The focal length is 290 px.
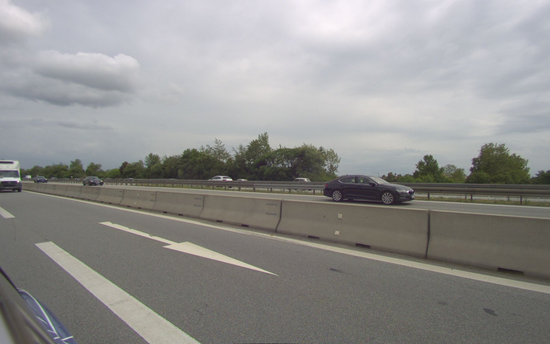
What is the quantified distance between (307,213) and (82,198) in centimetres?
1734

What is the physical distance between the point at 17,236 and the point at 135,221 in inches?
113

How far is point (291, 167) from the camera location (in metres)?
59.5

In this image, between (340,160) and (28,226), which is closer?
(28,226)

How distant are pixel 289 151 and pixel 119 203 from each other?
1797 inches

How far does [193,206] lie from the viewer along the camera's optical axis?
10.2 meters

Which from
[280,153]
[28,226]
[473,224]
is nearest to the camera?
[473,224]

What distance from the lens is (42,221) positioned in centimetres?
954

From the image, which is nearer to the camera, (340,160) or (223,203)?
(223,203)

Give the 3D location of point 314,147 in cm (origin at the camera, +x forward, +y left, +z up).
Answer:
(6028, -925, 482)

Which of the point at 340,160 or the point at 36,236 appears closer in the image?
the point at 36,236

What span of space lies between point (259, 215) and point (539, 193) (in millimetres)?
13404

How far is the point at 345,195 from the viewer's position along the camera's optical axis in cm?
1520

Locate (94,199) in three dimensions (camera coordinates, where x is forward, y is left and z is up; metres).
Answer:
(16.94, 10.45, -1.64)

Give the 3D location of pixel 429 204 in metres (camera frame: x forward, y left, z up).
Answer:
(13.86, -7.70, -1.57)

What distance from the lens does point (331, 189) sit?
15625mm

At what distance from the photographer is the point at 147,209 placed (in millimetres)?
12172

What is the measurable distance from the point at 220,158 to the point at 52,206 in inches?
2559

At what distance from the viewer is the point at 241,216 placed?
8370 mm

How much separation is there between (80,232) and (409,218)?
796 cm

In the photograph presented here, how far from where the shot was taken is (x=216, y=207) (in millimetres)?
9342

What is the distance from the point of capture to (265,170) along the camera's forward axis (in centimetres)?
5829

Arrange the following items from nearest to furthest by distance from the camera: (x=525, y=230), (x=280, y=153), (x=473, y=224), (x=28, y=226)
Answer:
(x=525, y=230), (x=473, y=224), (x=28, y=226), (x=280, y=153)
